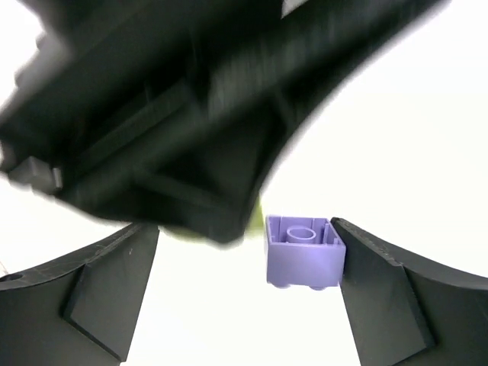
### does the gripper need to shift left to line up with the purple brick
no

